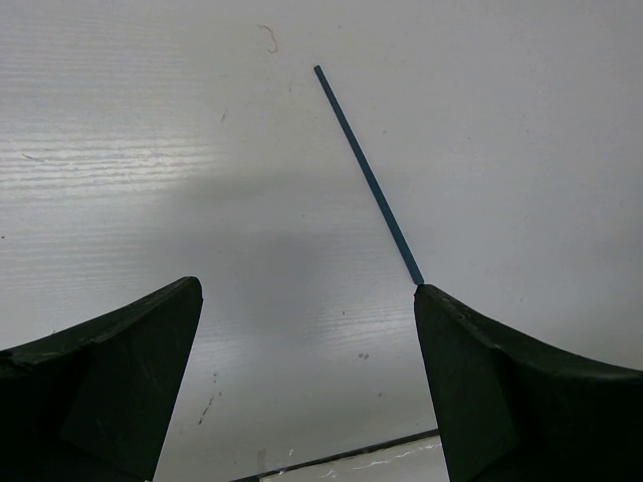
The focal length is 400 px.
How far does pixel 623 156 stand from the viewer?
385 millimetres

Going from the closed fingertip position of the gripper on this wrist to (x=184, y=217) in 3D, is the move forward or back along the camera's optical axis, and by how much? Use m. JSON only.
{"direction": "forward", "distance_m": 0.114}

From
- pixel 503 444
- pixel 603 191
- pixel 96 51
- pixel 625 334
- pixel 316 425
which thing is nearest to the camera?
pixel 503 444

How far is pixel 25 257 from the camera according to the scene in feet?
0.78

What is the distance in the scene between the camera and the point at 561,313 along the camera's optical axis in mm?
386

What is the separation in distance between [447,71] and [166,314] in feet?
0.95

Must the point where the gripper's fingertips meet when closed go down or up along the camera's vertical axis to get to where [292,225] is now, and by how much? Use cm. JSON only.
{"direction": "up", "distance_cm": 3.1}

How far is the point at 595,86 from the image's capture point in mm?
362

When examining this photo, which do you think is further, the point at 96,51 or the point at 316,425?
the point at 316,425

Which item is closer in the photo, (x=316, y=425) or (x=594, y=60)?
(x=316, y=425)

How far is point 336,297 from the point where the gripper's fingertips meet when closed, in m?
0.16

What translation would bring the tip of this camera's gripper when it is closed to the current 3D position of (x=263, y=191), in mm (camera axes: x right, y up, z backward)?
(-35, 54, -129)

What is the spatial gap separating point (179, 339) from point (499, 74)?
12.96 inches

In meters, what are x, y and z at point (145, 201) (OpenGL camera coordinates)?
(-0.114, 0.028, -0.254)

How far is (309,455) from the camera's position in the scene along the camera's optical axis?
1.040ft

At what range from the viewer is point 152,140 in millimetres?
251

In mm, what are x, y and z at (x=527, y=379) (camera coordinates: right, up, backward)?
(37, -24, -71)

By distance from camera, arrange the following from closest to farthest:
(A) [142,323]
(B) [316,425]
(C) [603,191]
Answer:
(A) [142,323] < (B) [316,425] < (C) [603,191]

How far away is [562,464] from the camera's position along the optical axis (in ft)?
0.21

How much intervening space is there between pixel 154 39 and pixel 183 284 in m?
0.19

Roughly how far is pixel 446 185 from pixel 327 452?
0.24m

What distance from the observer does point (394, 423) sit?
33.9 centimetres

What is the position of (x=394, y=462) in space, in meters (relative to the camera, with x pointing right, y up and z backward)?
(0.063, -0.190, -0.341)

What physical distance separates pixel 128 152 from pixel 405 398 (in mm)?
288

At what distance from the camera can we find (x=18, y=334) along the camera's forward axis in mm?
241

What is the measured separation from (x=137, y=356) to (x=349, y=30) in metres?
0.27

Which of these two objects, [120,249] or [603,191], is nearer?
[120,249]
